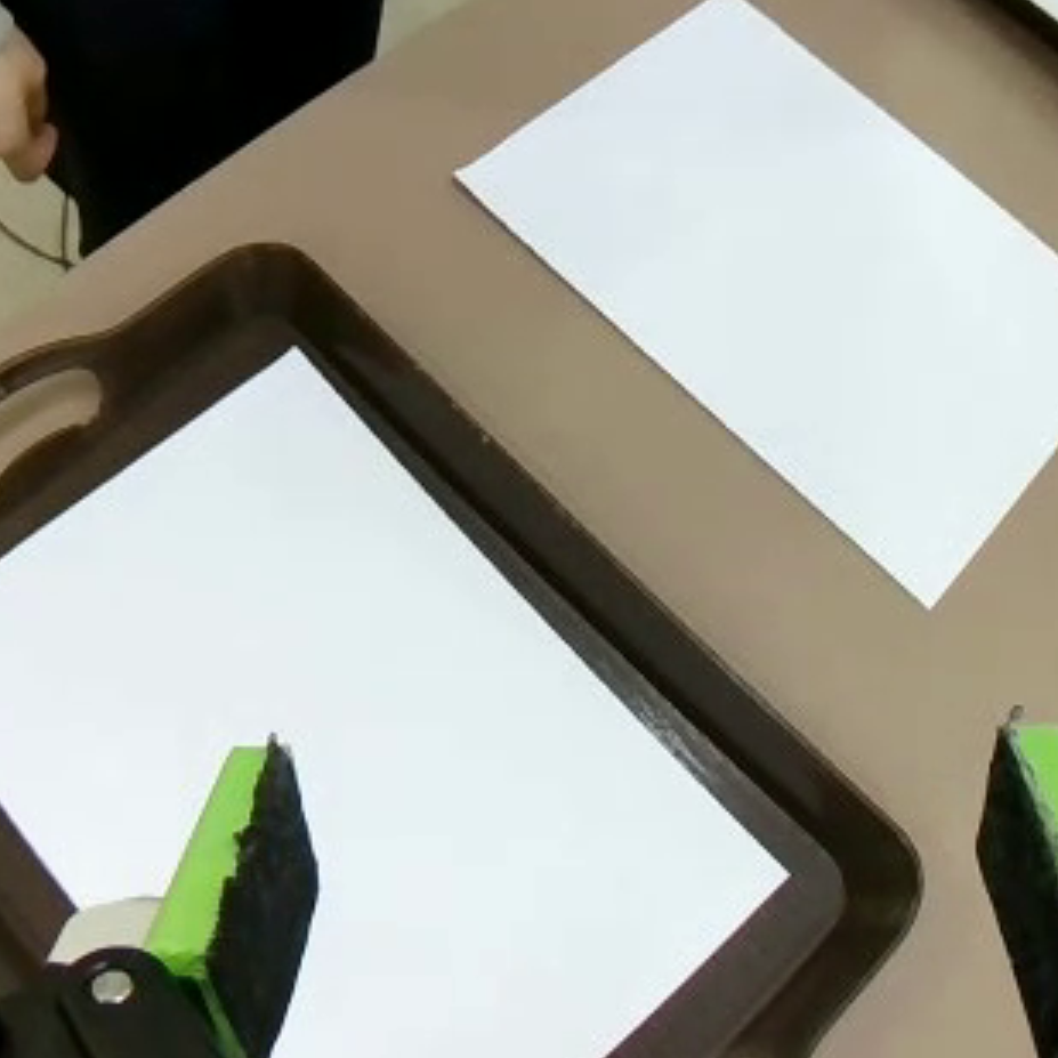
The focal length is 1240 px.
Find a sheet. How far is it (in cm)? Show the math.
Position in the image: (878, 330)
Endpoints: (597, 75), (1037, 471)
Span in pixels = √((1037 - 597)² + (471 - 75)²) = 592 px
Actual span ≈ 29.5 cm
Depth = focal length · actual span / span in pixels = 1240 · 29.5 / 592 = 61.8 cm
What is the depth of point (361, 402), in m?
0.513
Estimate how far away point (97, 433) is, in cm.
48.7
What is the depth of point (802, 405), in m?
0.556
